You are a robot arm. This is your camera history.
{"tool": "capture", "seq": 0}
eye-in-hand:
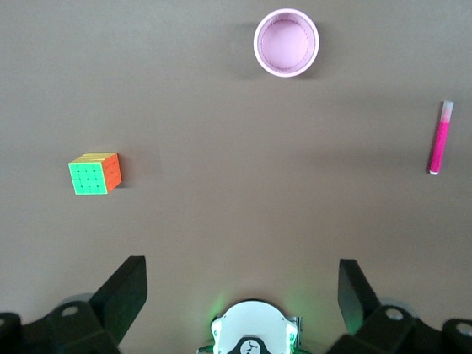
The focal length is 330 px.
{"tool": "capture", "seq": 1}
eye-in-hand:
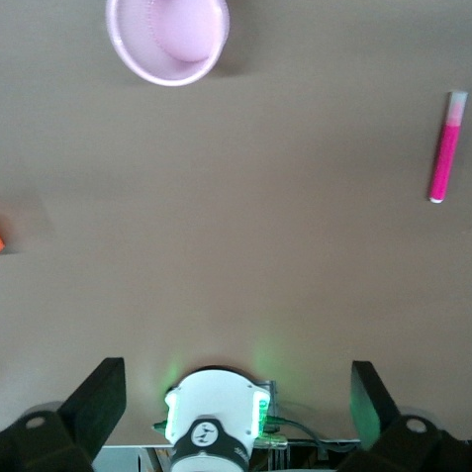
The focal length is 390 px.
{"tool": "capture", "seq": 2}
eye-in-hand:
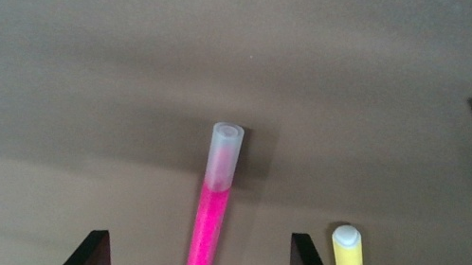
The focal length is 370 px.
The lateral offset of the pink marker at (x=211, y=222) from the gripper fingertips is 0.4 centimeters to the right.
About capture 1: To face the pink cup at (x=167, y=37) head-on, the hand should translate 8.5 centimeters to the left and 24.4 centimeters up.
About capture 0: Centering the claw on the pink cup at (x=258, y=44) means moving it 0.3 centimeters to the right and 19.3 centimeters up.
